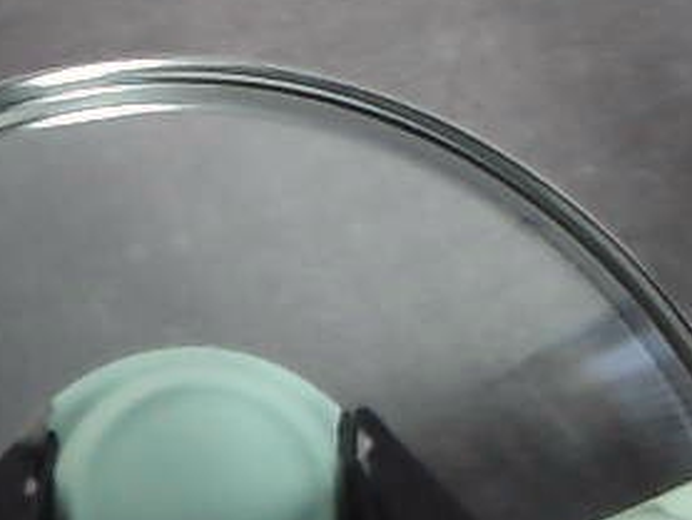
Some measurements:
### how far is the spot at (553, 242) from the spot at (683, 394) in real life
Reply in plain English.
The distance of the spot at (683, 394) from the spot at (553, 242) is about 27 mm.

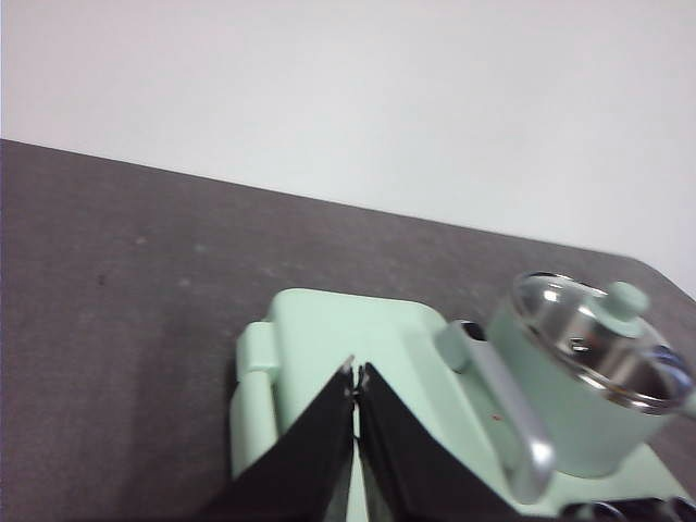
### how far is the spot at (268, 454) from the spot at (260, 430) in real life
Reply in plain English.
The distance of the spot at (260, 430) from the spot at (268, 454) is about 240 mm.

